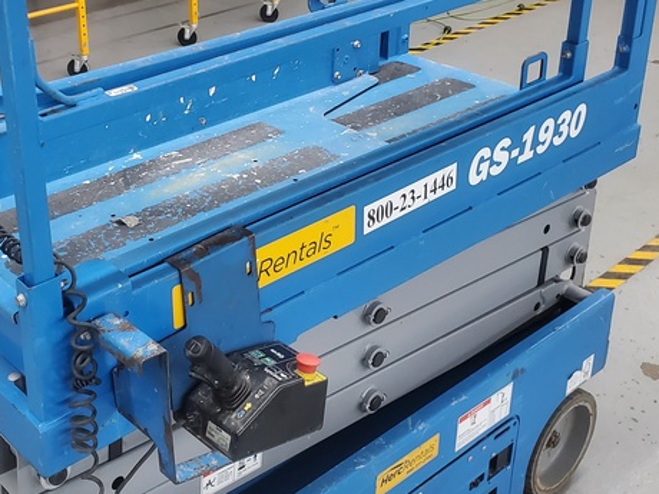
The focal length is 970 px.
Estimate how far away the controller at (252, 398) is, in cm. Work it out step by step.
Edge pixels: (181, 404), (326, 404)
Physical size ≈ 21.9 cm
Size in the image = 326 - 181 = 145 px
Distance = focal length * physical size / size in the image = 970 * 21.9 / 145 = 146.5 cm
